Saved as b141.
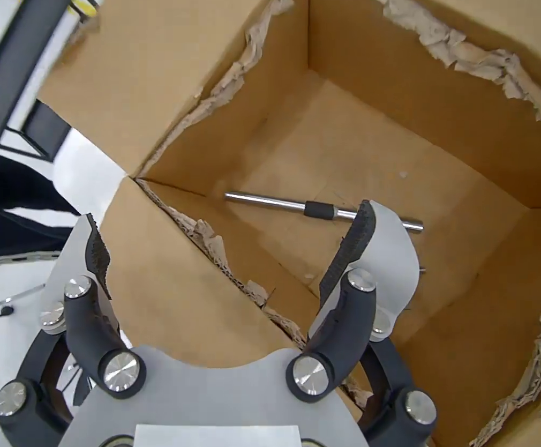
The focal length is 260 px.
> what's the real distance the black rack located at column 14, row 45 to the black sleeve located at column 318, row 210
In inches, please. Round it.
59 inches
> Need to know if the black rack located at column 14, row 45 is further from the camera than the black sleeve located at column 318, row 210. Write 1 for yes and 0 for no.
1
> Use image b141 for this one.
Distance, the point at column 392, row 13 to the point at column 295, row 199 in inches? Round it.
I'd say 8 inches.
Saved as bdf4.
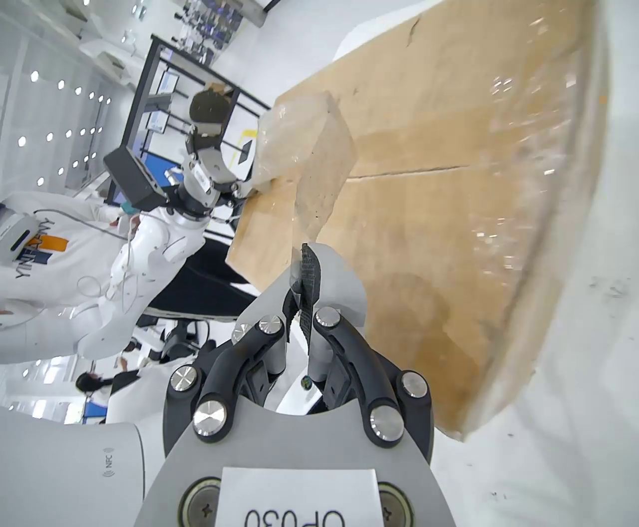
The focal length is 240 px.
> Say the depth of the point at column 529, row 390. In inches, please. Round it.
Roughly 7 inches.
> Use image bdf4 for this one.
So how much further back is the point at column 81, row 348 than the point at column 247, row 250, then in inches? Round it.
Around 6 inches deeper.
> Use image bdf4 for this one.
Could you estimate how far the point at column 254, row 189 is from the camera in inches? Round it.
I'd estimate 12 inches.
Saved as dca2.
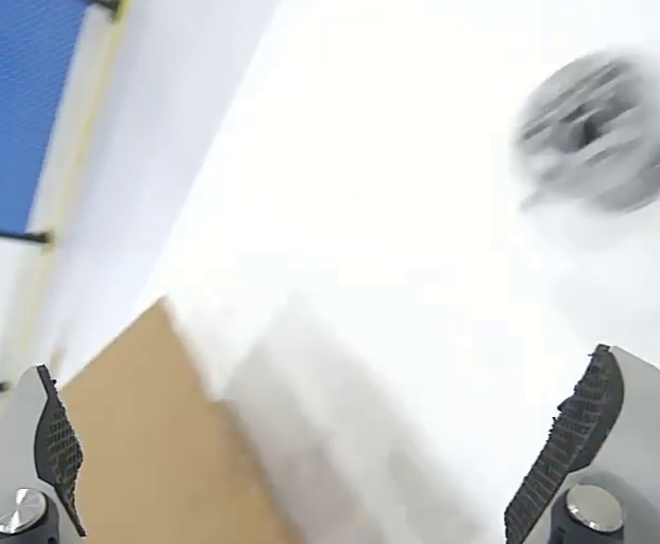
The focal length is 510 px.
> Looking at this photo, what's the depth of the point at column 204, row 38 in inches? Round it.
I'd estimate 77 inches.
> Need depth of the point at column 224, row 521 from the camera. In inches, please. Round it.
10 inches from the camera.
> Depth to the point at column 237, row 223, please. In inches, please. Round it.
Somewhere near 19 inches.
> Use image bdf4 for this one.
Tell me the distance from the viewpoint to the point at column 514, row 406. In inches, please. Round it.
I'd estimate 7 inches.
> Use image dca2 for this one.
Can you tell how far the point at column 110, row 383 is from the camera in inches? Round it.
Estimated at 13 inches.
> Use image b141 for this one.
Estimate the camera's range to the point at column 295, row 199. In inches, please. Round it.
The point at column 295, row 199 sits about 13 inches away.
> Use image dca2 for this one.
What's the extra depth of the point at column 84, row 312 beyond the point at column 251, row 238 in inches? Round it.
Around 85 inches deeper.
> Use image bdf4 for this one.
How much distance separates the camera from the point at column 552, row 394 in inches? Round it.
7 inches from the camera.
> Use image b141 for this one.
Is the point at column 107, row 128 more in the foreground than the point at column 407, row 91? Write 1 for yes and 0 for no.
1
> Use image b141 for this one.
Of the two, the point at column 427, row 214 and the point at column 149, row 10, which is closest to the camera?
I'd say the point at column 149, row 10.
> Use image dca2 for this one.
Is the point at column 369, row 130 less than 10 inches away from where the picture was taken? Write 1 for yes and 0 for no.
0
